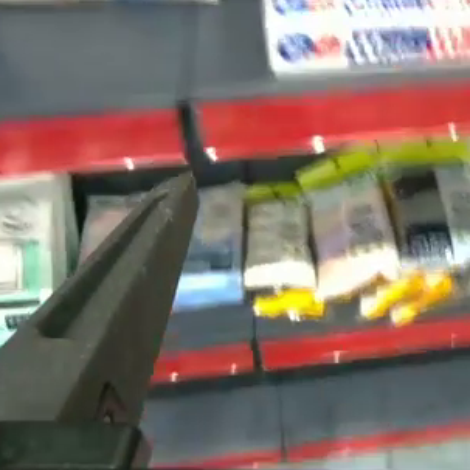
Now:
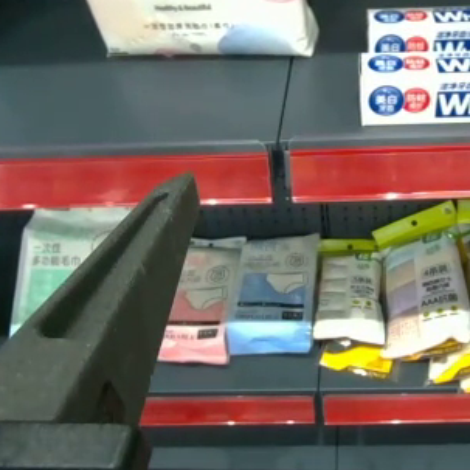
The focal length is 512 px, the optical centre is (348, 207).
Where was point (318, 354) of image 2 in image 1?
[252, 302]
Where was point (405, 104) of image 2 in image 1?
[315, 50]
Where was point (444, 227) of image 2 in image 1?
[366, 166]
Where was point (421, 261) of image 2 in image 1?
[346, 202]
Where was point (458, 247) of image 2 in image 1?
[381, 186]
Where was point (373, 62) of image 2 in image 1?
[277, 2]
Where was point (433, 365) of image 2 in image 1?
[364, 300]
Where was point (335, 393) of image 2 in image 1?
[273, 338]
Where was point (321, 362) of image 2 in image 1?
[255, 308]
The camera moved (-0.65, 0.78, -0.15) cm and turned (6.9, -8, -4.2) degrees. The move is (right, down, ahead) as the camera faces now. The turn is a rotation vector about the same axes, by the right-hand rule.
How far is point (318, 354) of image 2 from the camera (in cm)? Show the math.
Same point in image 1: (252, 302)
Lens distortion: small
With the camera's turn undone = (252, 302) rotated by (-6.9, 8, 4.2) degrees = (314, 360)
Parallax in y = 360 - 354 = 6 px, too small to triangulate
Estimated depth ≈ 72.0 cm
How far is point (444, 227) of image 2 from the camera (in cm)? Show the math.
Same point in image 1: (366, 166)
Lens distortion: small
With the camera's turn undone = (366, 166) rotated by (-6.9, 8, 4.2) degrees = (439, 232)
Parallax in x = 439 - 444 = -5 px, too small to triangulate
Estimated depth ≈ 76.7 cm
